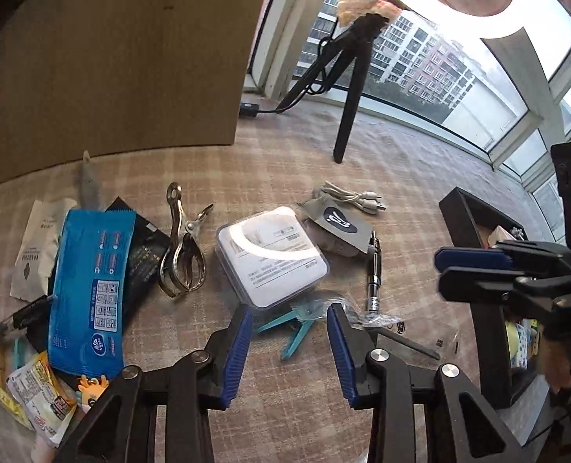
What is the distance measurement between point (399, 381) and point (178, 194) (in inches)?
6.84

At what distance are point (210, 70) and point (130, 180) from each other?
12.9 cm

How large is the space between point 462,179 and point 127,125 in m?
0.62

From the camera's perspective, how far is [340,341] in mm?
87

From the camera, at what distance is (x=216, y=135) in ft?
0.79

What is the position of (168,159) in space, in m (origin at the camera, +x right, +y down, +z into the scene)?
(-0.120, -0.076, 0.221)

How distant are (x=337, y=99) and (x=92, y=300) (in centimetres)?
44.0

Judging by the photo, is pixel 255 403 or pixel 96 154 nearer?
pixel 255 403

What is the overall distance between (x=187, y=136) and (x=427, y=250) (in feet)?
1.02

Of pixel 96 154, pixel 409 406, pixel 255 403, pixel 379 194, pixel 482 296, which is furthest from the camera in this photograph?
pixel 379 194

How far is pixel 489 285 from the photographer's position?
8.7 centimetres

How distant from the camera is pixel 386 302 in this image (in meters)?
0.21

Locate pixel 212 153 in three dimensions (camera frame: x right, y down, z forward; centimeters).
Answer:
(-7.8, -8.4, 24.1)

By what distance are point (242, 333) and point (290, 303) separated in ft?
0.24

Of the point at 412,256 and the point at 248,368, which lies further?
the point at 412,256

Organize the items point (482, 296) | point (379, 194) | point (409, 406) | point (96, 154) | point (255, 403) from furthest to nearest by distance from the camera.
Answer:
1. point (379, 194)
2. point (96, 154)
3. point (255, 403)
4. point (482, 296)
5. point (409, 406)

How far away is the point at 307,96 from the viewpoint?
1.172 ft

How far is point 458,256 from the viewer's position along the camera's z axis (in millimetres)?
129

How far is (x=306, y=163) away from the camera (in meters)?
0.28

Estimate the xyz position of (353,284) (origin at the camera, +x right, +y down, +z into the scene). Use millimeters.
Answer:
(61, 47, 208)

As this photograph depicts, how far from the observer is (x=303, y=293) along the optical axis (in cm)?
17.1

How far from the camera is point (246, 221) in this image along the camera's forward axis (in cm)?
18.0

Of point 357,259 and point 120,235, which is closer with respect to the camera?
point 120,235
